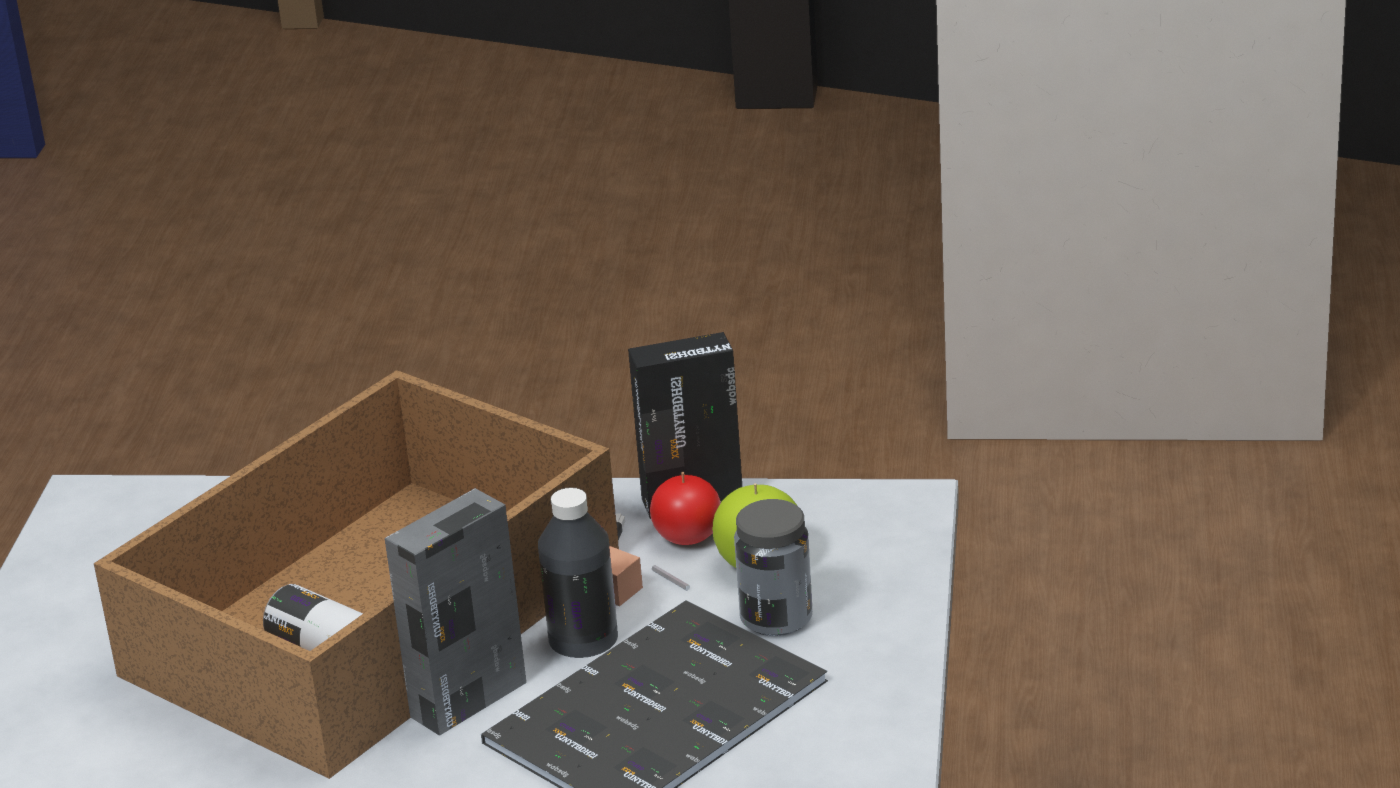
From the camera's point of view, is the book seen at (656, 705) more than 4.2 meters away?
No
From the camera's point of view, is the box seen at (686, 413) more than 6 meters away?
No
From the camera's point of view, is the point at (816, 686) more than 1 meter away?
Yes
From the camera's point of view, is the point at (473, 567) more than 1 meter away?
Yes
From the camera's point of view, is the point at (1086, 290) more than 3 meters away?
Yes
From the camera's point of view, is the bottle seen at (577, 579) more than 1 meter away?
Yes
